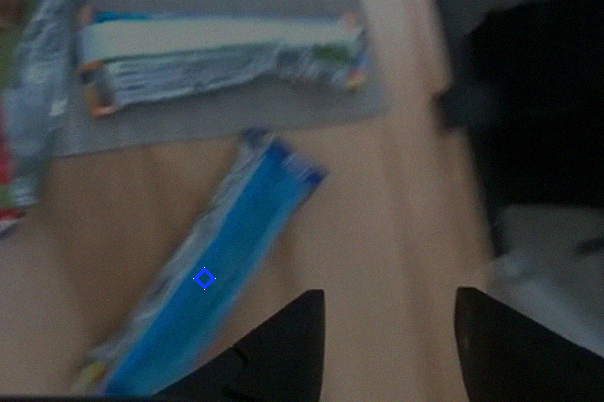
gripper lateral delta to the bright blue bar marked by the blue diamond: Left: 7.3 cm
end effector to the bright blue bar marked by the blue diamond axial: 8.3 cm
